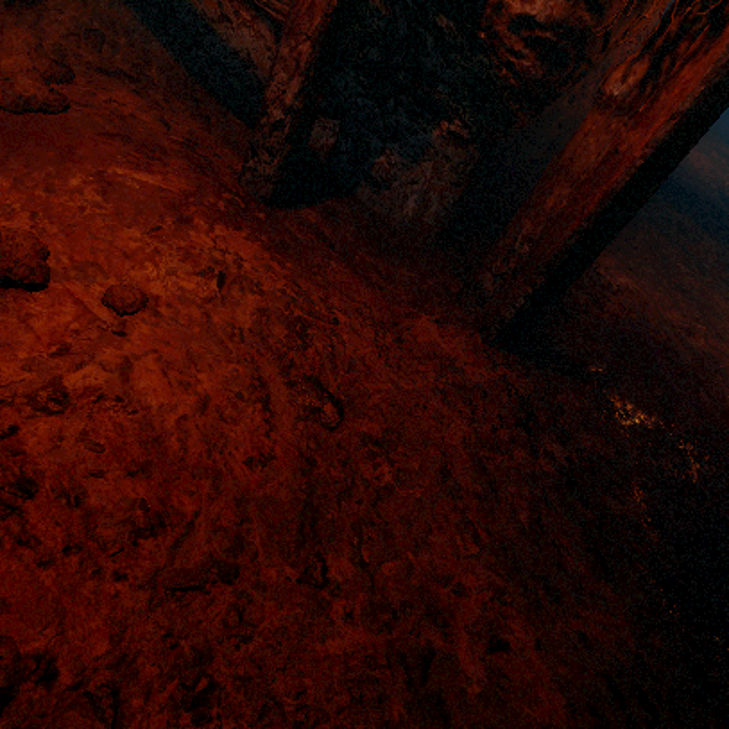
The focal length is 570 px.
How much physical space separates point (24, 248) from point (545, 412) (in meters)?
2.63

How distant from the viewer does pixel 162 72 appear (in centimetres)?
388

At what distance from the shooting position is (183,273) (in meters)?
2.63

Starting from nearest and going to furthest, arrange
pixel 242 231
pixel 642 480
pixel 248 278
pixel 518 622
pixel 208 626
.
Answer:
pixel 208 626, pixel 518 622, pixel 248 278, pixel 242 231, pixel 642 480

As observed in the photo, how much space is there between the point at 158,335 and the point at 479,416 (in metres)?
1.62

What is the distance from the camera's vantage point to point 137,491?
195cm

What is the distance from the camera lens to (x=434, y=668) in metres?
1.95

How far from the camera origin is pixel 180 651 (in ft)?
5.60

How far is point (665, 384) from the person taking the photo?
4.14 metres

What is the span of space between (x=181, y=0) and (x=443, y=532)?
3554 millimetres

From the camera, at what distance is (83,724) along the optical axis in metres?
1.41

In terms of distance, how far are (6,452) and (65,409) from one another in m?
0.24

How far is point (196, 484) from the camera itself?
205cm

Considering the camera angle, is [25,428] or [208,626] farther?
[25,428]

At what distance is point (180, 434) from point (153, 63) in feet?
9.35

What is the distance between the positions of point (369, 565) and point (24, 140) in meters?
2.43

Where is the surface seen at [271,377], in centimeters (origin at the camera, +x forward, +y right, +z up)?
(255, -41, -6)

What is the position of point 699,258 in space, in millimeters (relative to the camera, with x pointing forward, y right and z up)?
(7104, 4181, 1294)

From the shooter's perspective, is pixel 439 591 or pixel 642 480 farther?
pixel 642 480

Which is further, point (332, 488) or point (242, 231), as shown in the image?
point (242, 231)

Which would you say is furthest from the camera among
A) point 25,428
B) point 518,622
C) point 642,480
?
point 642,480

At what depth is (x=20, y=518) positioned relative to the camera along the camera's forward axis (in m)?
1.72

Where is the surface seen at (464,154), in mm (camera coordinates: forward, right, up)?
(3860, 664, 1355)
